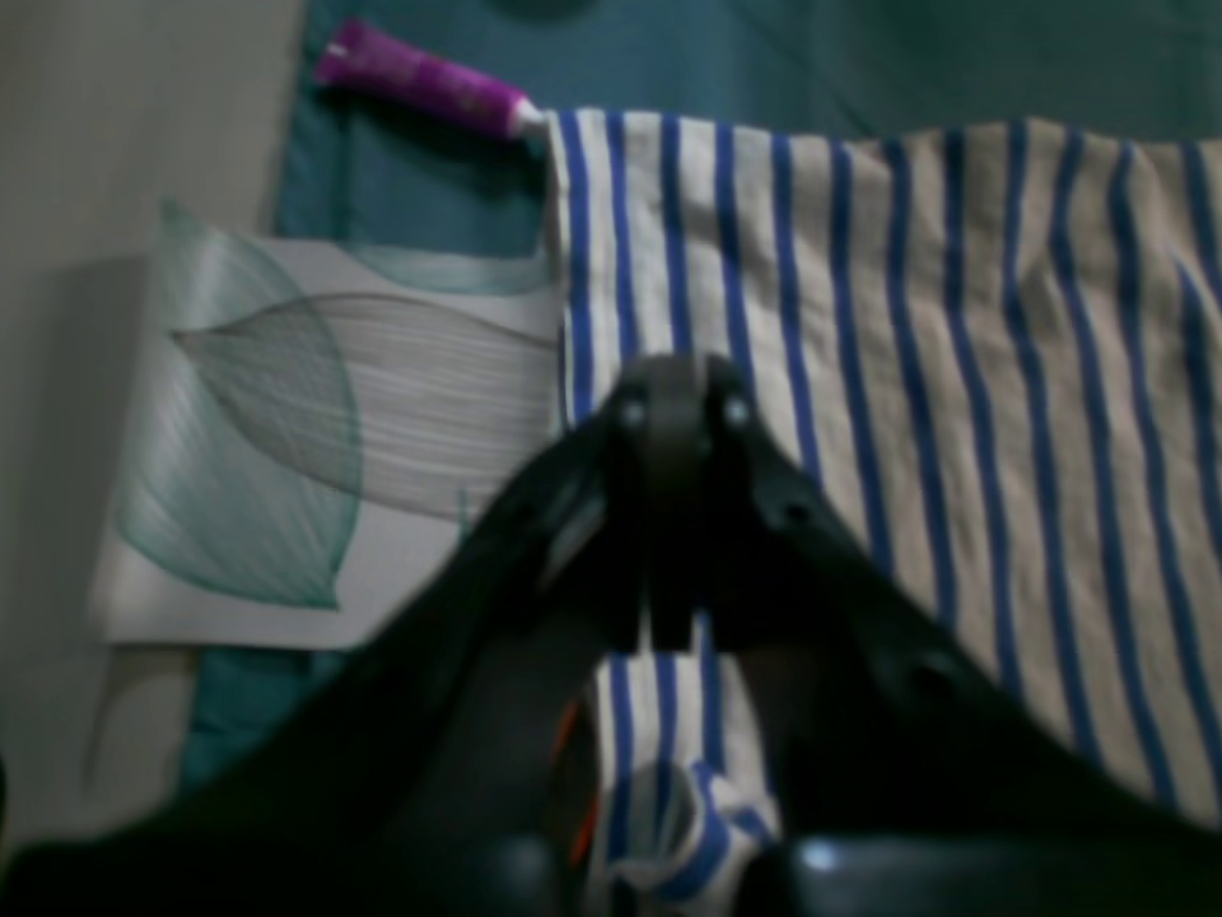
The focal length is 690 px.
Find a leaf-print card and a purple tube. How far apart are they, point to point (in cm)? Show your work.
Leaf-print card: pixel (334, 434), depth ≈ 20.4 cm
Purple tube: pixel (425, 89), depth ≈ 21.7 cm
Gap across the image ≈ 11.2 cm
Depth gap = 21.7 - 20.4 = 1.3 cm
Straight-line distance = √(gap across the image² + depth gap²) = √(11.2² + 1.3²) = 11.3 cm
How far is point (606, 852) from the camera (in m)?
0.18
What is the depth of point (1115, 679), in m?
0.20
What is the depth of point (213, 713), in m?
0.19
